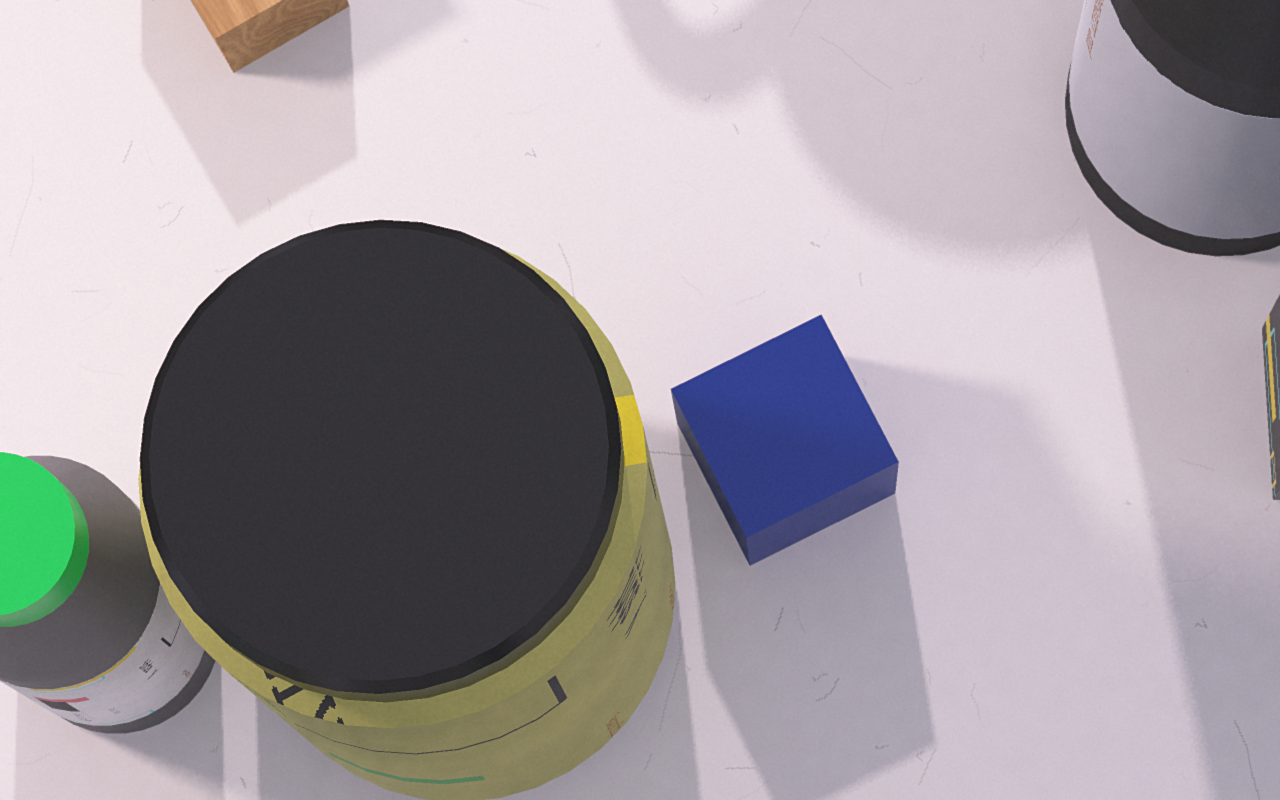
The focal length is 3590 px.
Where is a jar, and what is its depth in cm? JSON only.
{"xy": [411, 508], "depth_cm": 60.8}
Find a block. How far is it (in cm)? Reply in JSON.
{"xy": [785, 439], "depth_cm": 72.7}
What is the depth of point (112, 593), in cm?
66.8
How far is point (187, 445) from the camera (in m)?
0.612
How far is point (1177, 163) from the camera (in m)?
0.710
